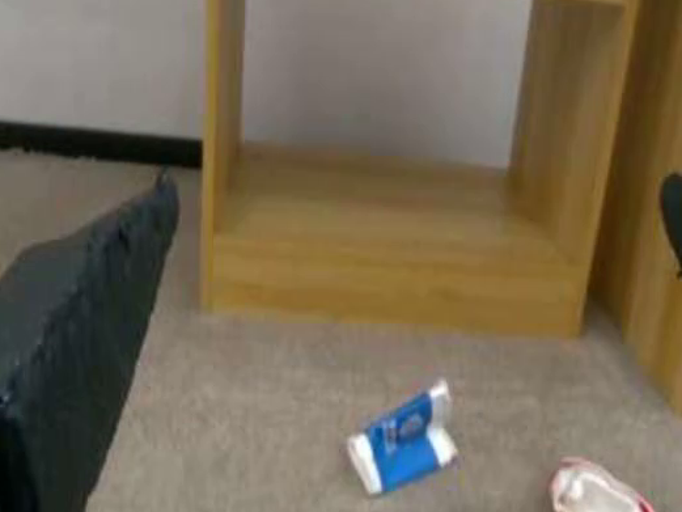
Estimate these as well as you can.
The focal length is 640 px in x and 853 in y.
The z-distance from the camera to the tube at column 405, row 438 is 70.1 cm.
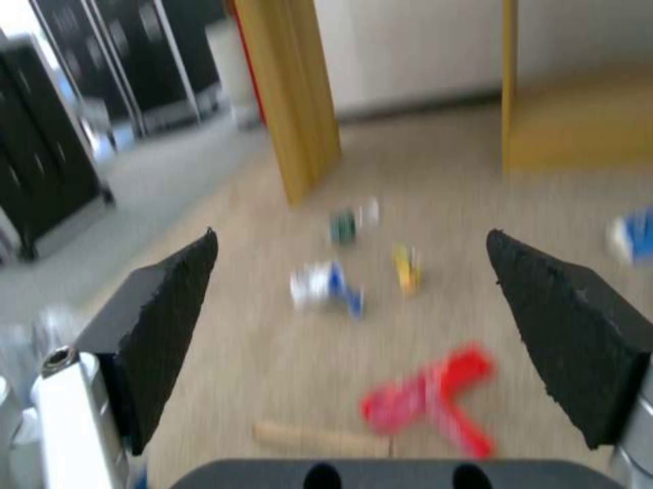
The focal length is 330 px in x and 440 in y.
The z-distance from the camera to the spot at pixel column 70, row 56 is 289.0 cm.
